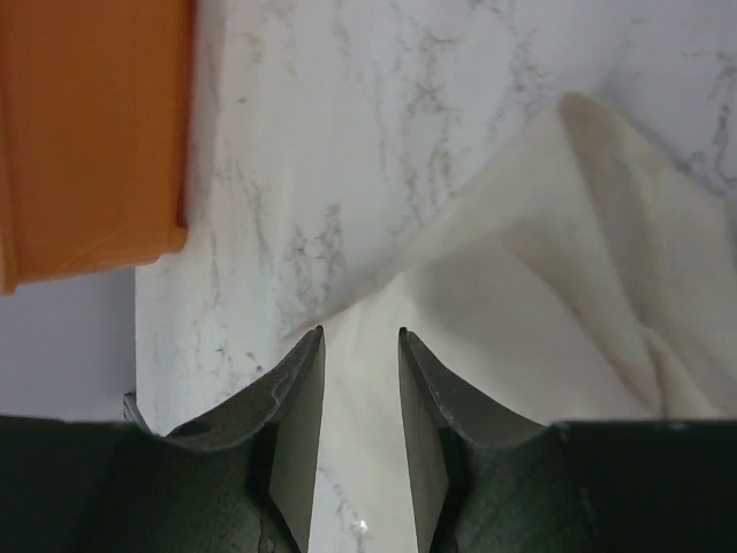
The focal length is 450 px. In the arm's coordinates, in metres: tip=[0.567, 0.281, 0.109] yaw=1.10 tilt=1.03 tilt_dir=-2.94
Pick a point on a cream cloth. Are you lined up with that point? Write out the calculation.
Cream cloth: at (571, 285)
Spot straight below the gripper: (492, 306)
Error right in the picture ≈ 0.033 m
Error up in the picture ≈ 0.012 m
Picture right, in the arm's axes = (cos(yaw), sin(yaw)) = (cos(1.10), sin(1.10)) = (0.454, 0.891)
Picture up, in the arm's axes = (-sin(yaw), cos(yaw)) = (-0.891, 0.454)
Move = error right * picture right + error up * picture up = 0.033 * (0.454, 0.891) + 0.012 * (-0.891, 0.454) = (0.004, 0.035) m
Goal = tip + move = (0.567, 0.281) + (0.004, 0.035) = (0.571, 0.316) m
Distance to move = sqrt(0.004^2 + 0.035^2) = 0.035 m
Lined up (within 0.02 m)? 0.035 >= 0.02, so no
